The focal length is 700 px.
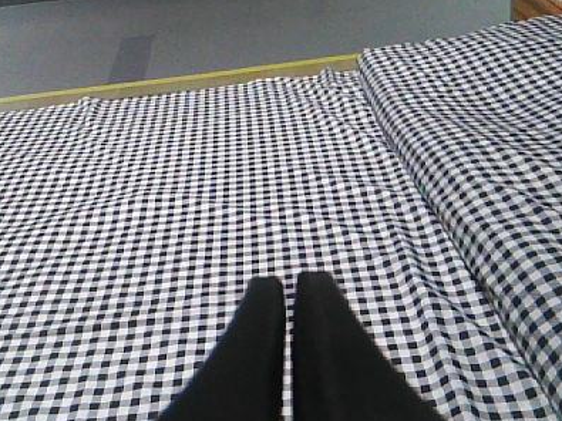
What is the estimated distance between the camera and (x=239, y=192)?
108.8 centimetres

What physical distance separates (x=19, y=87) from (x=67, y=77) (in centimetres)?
21.6

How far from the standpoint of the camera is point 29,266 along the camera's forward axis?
97.9 cm

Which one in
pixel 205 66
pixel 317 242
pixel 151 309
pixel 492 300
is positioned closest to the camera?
pixel 492 300

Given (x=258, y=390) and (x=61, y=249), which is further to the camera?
(x=61, y=249)

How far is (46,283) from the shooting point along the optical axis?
94.0 centimetres

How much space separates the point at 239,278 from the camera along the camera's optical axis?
902 mm

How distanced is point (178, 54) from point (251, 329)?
337.2 centimetres

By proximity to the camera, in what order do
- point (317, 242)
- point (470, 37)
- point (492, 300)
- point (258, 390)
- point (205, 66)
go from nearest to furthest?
point (258, 390) → point (492, 300) → point (317, 242) → point (470, 37) → point (205, 66)

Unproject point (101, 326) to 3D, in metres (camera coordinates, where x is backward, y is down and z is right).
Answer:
(-0.852, 0.135, -0.211)

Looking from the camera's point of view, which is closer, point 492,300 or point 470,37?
point 492,300

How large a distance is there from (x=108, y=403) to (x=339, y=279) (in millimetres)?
299

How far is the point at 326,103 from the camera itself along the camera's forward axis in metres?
1.345

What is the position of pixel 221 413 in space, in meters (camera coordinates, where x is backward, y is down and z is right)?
(-0.079, 0.022, -0.006)

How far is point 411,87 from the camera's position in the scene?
121.6cm

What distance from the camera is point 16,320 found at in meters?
0.883

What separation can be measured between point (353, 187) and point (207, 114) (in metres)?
0.434

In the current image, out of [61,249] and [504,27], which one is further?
[504,27]

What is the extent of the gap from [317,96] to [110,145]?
0.409 metres

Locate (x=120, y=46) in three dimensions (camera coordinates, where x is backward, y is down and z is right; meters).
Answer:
(-3.572, -0.841, -0.824)

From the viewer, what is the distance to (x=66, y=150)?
130.9 cm

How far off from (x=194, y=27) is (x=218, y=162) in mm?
2734

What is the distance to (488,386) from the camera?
70.5 centimetres
